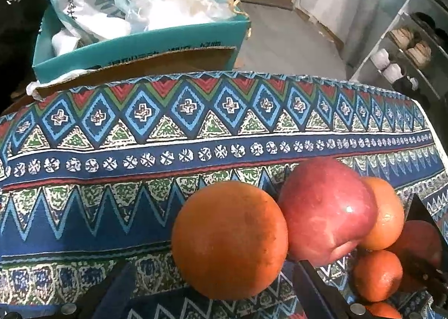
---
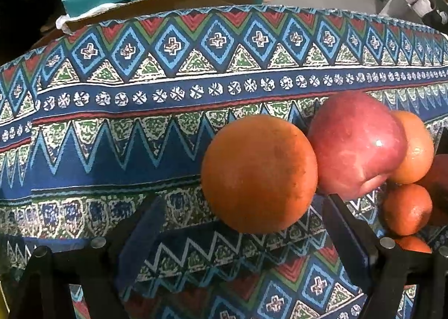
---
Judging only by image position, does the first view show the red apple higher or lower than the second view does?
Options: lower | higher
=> lower
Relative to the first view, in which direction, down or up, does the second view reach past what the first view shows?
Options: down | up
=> down
